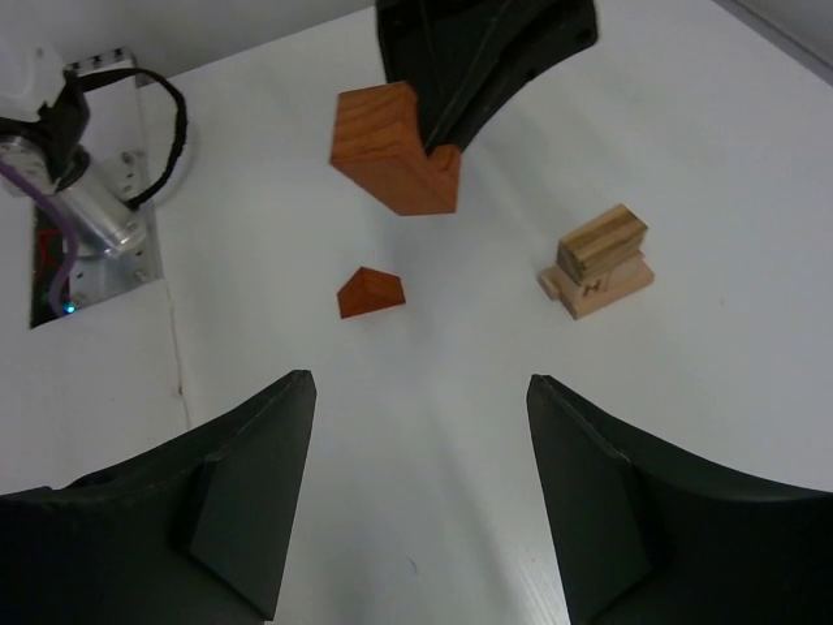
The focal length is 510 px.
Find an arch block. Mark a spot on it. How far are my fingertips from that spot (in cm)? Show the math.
Where the fingertips would meet: pixel (416, 393), depth ≈ 14.9 cm
Arch block: pixel (392, 149), depth ≈ 18.3 cm
Ahead = object depth - fingertip depth = 18.3 - 14.9 = 3.4 cm
Right of the fingertips ≈ -0.9 cm
Down from the fingertips ≈ -8.2 cm
Straight-line distance = sqrt(ahead^2 + right^2 + down^2) = sqrt(3.4^2 + (-0.9)^2 + (-8.2)^2) = 8.9 cm
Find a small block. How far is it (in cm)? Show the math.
Pixel: (371, 293)
Edge pixels: (337, 297), (400, 281)
Size in pixels = sqrt((400 - 337)^2 + (297 - 281)^2) = 65 px
Real size ≈ 5.7 cm
Distance = focal length * real size / size in pixels = 510 * 5.7 / 65 = 44.7 cm
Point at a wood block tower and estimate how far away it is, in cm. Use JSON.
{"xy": [599, 261], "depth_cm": 36.6}
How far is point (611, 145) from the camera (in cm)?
51.1
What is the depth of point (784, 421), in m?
0.36
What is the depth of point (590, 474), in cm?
9.4
